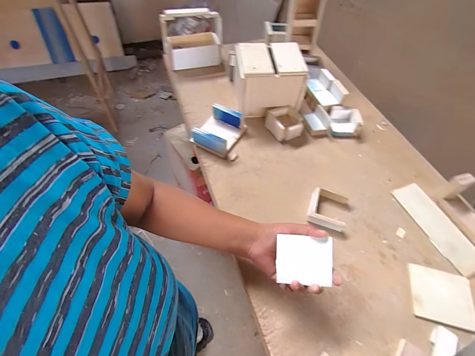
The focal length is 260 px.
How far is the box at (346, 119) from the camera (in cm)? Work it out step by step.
Endpoints: (330, 121), (363, 121)
Real span ~ 8.7 cm
Span in the image = 363 - 330 = 33 px
Distance from the camera = focal length * real span / span in the image = 260 * 8.7 / 33 = 68.5 cm
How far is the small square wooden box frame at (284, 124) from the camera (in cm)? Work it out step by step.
Endpoints: (264, 124), (304, 124)
Real span ~ 10.1 cm
Span in the image = 304 - 264 = 40 px
Distance from the camera = focal length * real span / span in the image = 260 * 10.1 / 40 = 65.7 cm
